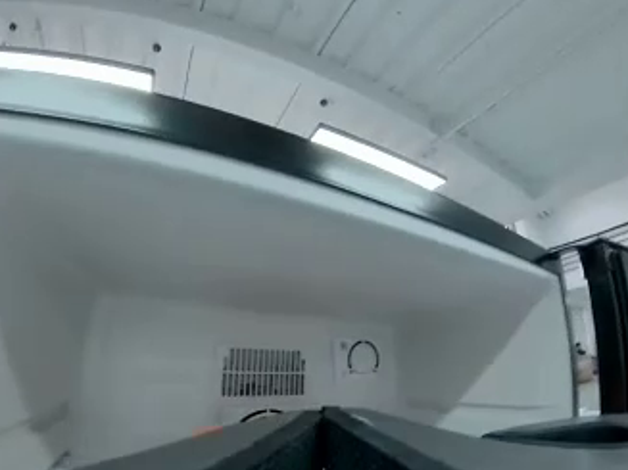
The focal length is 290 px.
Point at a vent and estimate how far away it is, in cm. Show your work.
Location: (264, 371)
Edges: (264, 348), (264, 398)
Apparent size = 398 - 348 = 50 px
Actual size ≈ 5.1 cm
Depth = focal length * actual size / apparent size = 290 * 5.1 / 50 = 29.6 cm
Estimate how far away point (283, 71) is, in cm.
146.2
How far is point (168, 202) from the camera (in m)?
0.10
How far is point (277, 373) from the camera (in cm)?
28.5
